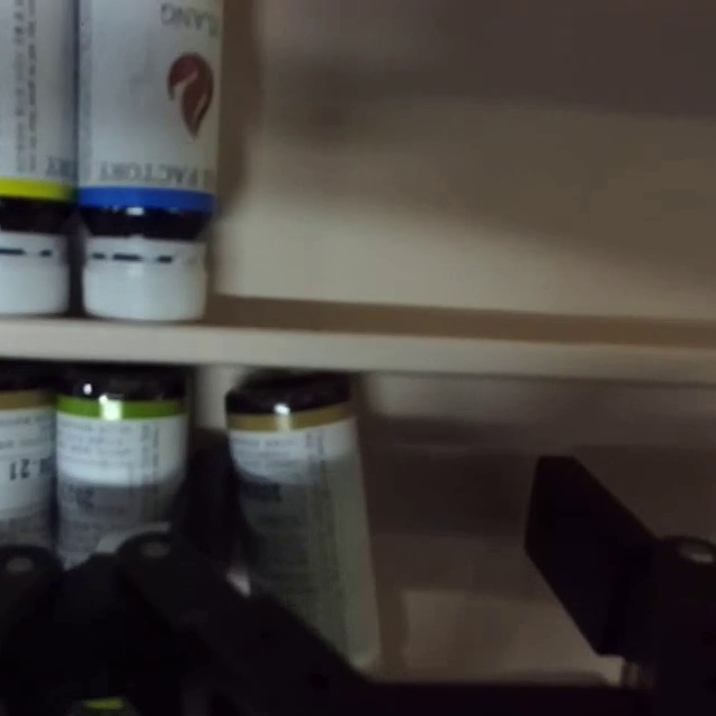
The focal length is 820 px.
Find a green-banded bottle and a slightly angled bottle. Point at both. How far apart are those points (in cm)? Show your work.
Green-banded bottle: pixel (122, 457), depth ≈ 14.0 cm
Slightly angled bottle: pixel (303, 514), depth ≈ 14.5 cm
Difference across the image ≈ 3.3 cm
Depth difference = 14.5 - 14.0 = 0.5 cm
Total distance = √(difference across the image² + depth difference²) = √(3.3² + 0.5²) = 3.3 cm
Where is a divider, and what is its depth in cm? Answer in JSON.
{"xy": [467, 357], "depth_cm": 14.9}
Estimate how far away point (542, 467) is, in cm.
16.7
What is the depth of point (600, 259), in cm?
16.3
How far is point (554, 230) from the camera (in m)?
0.161
